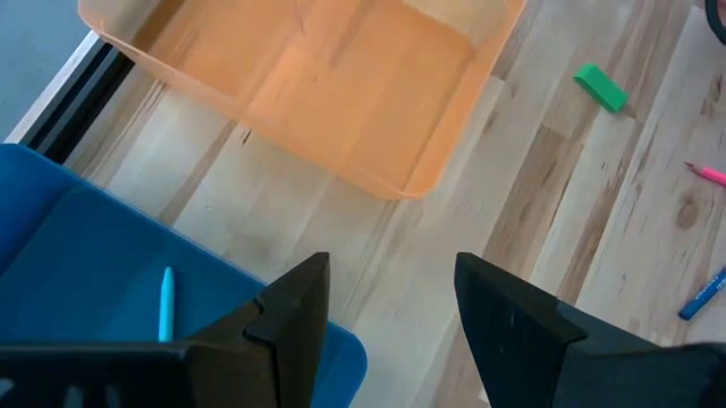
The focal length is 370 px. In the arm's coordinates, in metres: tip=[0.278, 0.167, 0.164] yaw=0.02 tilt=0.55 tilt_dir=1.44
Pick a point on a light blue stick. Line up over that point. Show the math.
Light blue stick: at (167, 283)
Going straight down, the gripper lands at: (359, 276)
Error right in the image ≈ -0.140 m
Error up in the image ≈ -0.005 m
Image right, in the arm's axes = (cos(yaw), sin(yaw)) = (cos(0.02), sin(0.02)) = (1.000, 0.020)
Image up, in the arm's axes = (-sin(yaw), cos(yaw)) = (-0.020, 1.000)
Move = error right × image right + error up × image up = -0.140 × (1.000, 0.020) + (-0.005) × (-0.020, 1.000) = (-0.140, -0.008) m
Goal = tip + move = (0.278, 0.167) + (-0.140, -0.008) = (0.138, 0.159) m
Length of the move = √((-0.140)² + (-0.008)²) = 0.140 m
Lined up before moving (within 0.02 m)? 0.140 ≥ 0.02, so no
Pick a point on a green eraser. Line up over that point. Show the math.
Green eraser: at (604, 90)
Going straight down, the gripper lands at: (359, 276)
Error right in the image ≈ 0.221 m
Error up in the image ≈ 0.164 m
Image right, in the arm's axes = (cos(yaw), sin(yaw)) = (cos(0.02), sin(0.02)) = (1.000, 0.020)
Image up, in the arm's axes = (-sin(yaw), cos(yaw)) = (-0.020, 1.000)
Move = error right × image right + error up × image up = 0.221 × (1.000, 0.020) + 0.164 × (-0.020, 1.000) = (0.218, 0.168) m
Goal = tip + move = (0.278, 0.167) + (0.218, 0.168) = (0.496, 0.335) m
Length of the move = √(0.218² + 0.168²) = 0.275 m
Lined up before moving (within 0.02 m)? 0.275 ≥ 0.02, so no
